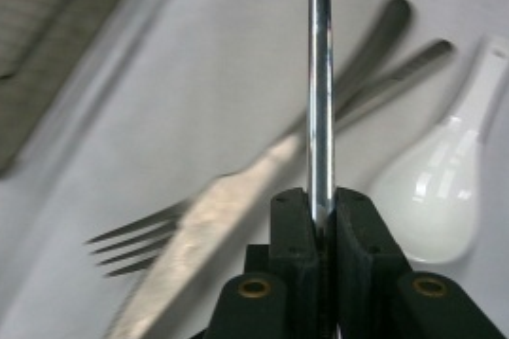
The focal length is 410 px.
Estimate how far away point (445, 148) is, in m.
0.176
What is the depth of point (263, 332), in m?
0.061
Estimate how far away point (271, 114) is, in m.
0.199
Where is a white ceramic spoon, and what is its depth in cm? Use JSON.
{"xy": [424, 190], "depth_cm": 16.9}
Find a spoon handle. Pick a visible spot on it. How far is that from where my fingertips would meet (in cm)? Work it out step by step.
Where the fingertips would meet: at (318, 220), depth ≈ 11.4 cm
Spoon handle: at (496, 59), depth ≈ 19.0 cm
Forward = object depth - fingertip depth = 19.0 - 11.4 = 7.6 cm
Right of the fingertips ≈ 9.0 cm
Down from the fingertips ≈ -7.0 cm
Total distance = √(forward² + right² + down²) = √(7.6² + 9.0² + (-7.0)²) = 13.7 cm
